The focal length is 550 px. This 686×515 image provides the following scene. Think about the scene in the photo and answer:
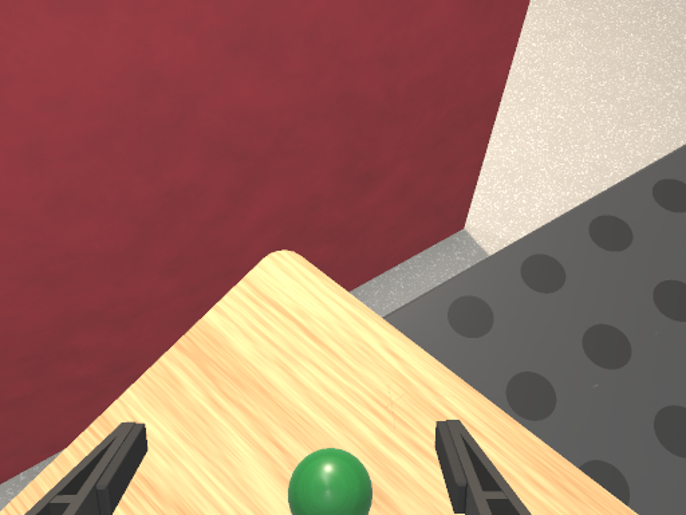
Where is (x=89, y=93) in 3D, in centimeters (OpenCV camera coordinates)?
(-22.6, -14.6, 48.8)

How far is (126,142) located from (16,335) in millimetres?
323

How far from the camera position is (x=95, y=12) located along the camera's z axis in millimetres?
437

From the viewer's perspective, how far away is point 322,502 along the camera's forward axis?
0.239 m

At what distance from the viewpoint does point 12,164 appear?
1.650 feet

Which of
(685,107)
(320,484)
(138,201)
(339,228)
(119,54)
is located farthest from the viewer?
(685,107)

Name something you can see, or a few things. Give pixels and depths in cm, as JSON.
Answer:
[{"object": "ball", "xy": [330, 484], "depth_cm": 24.1}]

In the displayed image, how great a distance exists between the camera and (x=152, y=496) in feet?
0.915

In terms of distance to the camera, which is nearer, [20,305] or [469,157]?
[20,305]

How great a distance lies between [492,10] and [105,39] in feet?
1.534

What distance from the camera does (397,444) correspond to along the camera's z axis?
0.286m

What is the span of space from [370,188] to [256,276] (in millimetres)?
553

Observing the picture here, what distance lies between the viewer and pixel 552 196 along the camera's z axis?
1.238m

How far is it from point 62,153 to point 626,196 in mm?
484

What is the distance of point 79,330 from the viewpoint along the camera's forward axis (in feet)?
2.476

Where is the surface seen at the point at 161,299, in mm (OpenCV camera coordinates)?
(-265, 62, 801)

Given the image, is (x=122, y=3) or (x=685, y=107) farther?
(x=685, y=107)

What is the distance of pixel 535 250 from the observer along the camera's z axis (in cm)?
33.9
